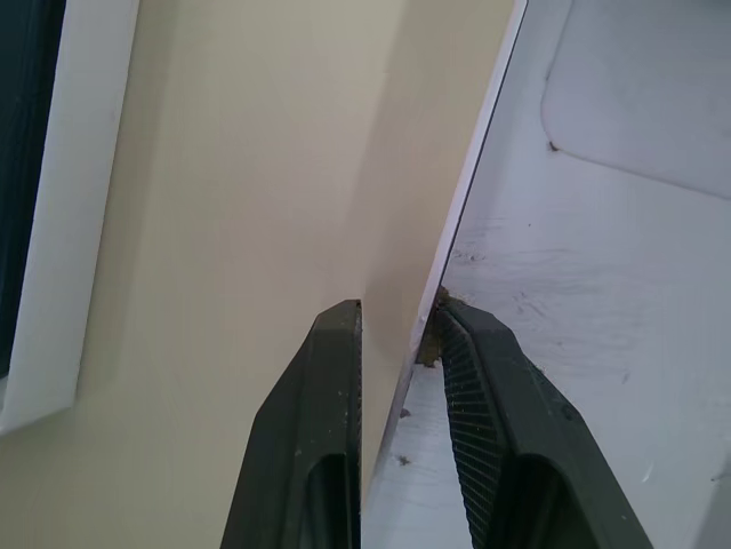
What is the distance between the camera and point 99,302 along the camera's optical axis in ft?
0.391

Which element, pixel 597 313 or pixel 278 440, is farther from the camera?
pixel 597 313

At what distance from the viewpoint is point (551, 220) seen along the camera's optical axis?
0.366 feet

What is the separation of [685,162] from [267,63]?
0.106 metres

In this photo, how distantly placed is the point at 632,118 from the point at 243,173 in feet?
0.319

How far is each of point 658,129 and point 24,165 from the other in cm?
14.7

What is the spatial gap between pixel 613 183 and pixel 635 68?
0.028 meters

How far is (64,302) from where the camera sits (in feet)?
0.360

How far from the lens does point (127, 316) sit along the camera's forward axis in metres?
0.119

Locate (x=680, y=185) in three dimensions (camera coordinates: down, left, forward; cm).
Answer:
(-2.2, -7.9, 11.0)

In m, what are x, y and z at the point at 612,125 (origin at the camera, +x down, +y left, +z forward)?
(-0.036, -0.062, 0.109)

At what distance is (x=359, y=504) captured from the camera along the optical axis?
62 mm

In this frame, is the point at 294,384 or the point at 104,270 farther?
the point at 104,270

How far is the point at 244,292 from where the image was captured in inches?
4.54

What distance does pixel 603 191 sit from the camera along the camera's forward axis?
11.0 cm

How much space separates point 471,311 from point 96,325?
0.322ft

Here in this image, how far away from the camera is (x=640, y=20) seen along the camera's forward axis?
10.7cm

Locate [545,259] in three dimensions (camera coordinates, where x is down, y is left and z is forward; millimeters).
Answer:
(-4, -46, 112)

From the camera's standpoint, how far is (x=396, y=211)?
4.27 inches

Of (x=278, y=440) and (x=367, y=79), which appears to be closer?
(x=278, y=440)

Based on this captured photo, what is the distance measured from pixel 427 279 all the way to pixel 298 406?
5.1 cm
